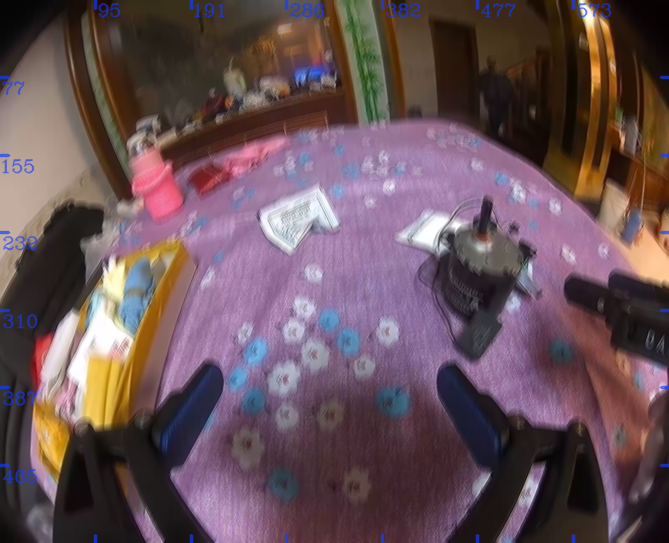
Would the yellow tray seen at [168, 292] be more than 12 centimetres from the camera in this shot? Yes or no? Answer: Yes
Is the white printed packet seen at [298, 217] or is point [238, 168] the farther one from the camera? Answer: Point [238, 168]
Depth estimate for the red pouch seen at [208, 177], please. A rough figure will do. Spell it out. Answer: Forty-seven centimetres
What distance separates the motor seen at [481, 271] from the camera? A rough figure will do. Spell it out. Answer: Fourteen centimetres
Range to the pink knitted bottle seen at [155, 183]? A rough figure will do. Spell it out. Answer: Thirty-seven centimetres
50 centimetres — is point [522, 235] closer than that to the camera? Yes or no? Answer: Yes
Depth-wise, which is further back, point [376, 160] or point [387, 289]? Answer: Point [376, 160]
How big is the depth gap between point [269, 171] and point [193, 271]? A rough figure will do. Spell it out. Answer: Eighteen centimetres
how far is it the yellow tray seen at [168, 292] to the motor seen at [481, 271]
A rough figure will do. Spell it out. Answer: Twenty-seven centimetres
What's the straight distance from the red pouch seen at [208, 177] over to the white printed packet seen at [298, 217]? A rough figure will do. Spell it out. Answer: Thirty-three centimetres
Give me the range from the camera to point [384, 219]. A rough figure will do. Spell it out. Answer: Twenty-nine centimetres
